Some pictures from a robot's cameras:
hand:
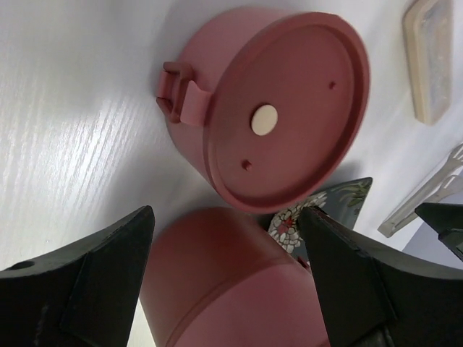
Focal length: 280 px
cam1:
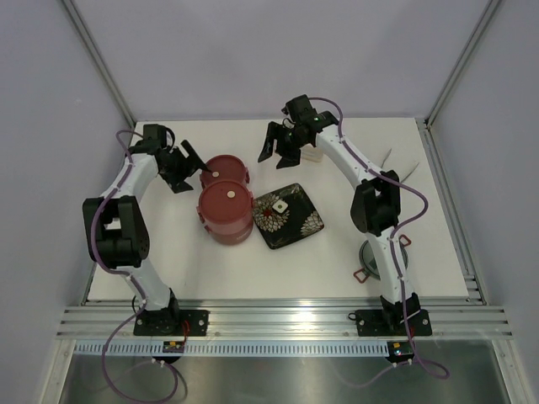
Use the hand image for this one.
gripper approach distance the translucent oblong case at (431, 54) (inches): 9.7
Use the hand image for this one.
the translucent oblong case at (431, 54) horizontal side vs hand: right
